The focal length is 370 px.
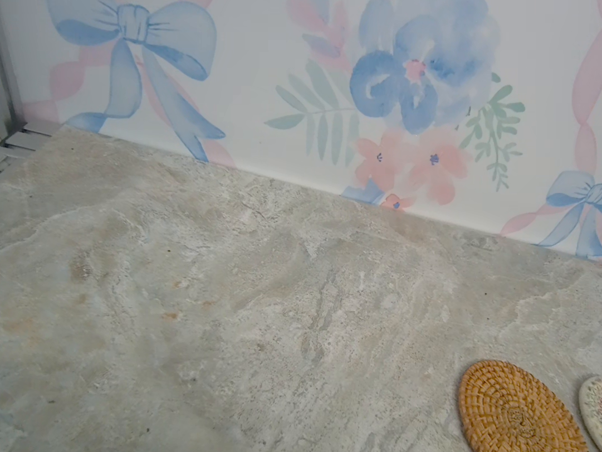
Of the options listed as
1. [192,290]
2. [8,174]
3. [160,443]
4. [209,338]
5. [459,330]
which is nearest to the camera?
[160,443]

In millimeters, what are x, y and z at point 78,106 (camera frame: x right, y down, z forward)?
(-223, -111, 433)

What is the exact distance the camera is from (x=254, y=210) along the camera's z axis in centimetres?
37.9

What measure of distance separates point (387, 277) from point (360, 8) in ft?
0.784

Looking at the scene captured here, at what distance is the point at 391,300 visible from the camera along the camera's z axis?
0.328 metres

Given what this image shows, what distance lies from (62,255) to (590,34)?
0.514 metres

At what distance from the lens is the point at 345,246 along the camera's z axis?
37.0cm

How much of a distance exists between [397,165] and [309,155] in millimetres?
107

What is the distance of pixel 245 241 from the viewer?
1.130 ft

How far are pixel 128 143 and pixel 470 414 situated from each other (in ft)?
1.303

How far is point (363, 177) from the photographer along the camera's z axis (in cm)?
46.2

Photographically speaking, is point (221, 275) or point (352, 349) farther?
point (221, 275)

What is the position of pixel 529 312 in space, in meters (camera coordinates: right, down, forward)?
(0.242, 0.085, 0.360)

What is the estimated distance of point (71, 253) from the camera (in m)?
0.293

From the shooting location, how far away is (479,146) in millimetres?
436

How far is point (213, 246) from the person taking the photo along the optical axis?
0.331 metres

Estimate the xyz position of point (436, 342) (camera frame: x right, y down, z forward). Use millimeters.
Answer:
(118, 94, 301)

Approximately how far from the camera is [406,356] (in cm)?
28.3

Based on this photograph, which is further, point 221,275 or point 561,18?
point 561,18

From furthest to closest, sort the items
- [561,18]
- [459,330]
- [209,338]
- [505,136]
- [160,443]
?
1. [505,136]
2. [561,18]
3. [459,330]
4. [209,338]
5. [160,443]

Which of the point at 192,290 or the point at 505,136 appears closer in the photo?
the point at 192,290

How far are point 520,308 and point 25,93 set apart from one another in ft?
1.789

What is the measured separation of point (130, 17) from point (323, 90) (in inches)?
7.29
